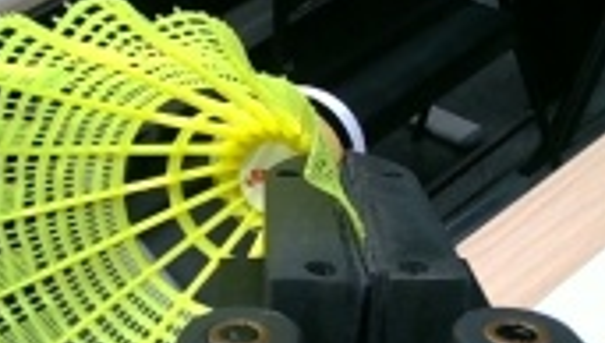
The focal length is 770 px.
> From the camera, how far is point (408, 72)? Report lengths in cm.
124.2
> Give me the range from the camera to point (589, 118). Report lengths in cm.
164.5
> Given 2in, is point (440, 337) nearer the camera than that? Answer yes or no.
No
